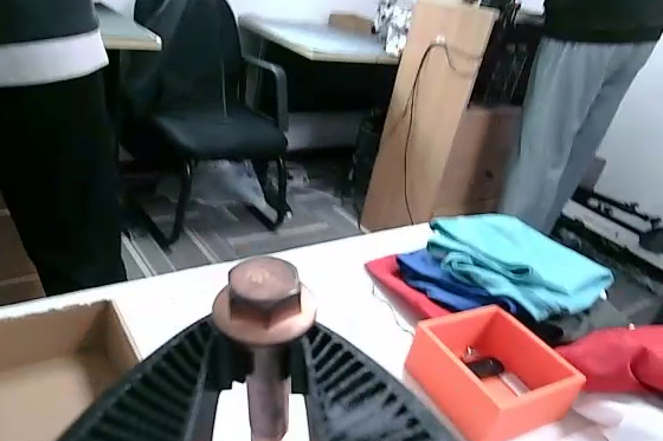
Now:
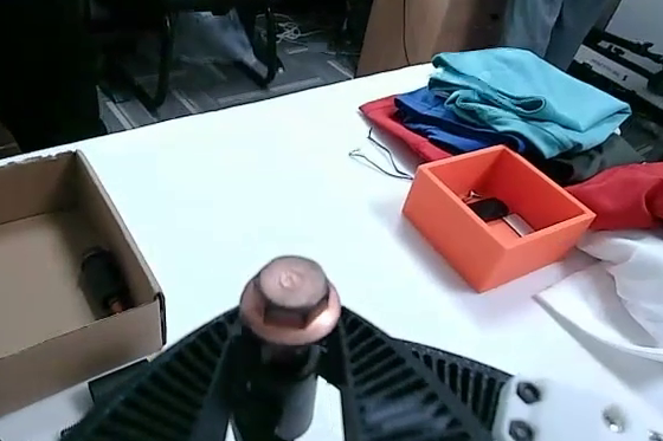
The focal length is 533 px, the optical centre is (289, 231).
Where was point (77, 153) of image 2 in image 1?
[111, 302]
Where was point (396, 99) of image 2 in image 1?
[397, 259]
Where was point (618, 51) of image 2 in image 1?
[608, 209]
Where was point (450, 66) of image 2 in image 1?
[445, 231]
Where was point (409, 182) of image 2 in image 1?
[410, 337]
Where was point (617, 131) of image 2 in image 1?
[603, 296]
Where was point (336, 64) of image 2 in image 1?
[342, 210]
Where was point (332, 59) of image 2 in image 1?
[337, 206]
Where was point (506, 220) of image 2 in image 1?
[502, 378]
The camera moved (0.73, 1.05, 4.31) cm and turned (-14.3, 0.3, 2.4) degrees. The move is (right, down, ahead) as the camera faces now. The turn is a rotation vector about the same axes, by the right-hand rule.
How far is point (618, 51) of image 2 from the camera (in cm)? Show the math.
In image 1: (608, 209)
Lens distortion: small
With the camera's turn undone = (608, 209) rotated by (14.3, -0.3, -2.4) degrees = (615, 58)
Disparity in y = 58 − 51 = 7 px, too small to triangulate
Estimated depth ≈ 227.9 cm
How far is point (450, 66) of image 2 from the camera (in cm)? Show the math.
In image 1: (445, 231)
Lens distortion: small
With the camera's turn undone = (445, 231) rotated by (14.3, -0.3, -2.4) degrees = (444, 88)
Disparity in y = 88 − 66 = 22 px
Pixels from centre = 88 − 231 = -143 px
Depth = (focal length × move down − pixels from centre × move ahead) ÷ disparity = (533 × 1.05 − (-143) × 4.31) ÷ 22 = (559.65 − (-616.33)) ÷ 22 = 1175.98 ÷ 22 = 53.5 cm
